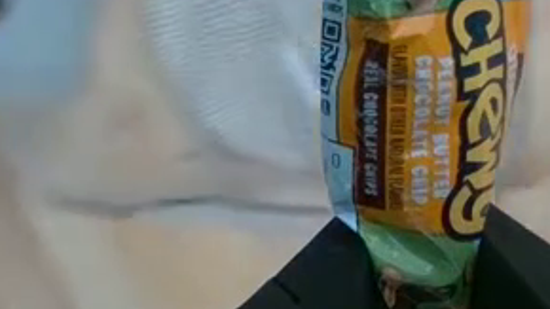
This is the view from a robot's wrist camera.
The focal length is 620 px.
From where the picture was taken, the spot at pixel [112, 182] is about 342 millimetres away.
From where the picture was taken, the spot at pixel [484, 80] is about 77 millimetres away.
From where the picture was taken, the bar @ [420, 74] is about 76 millimetres away.
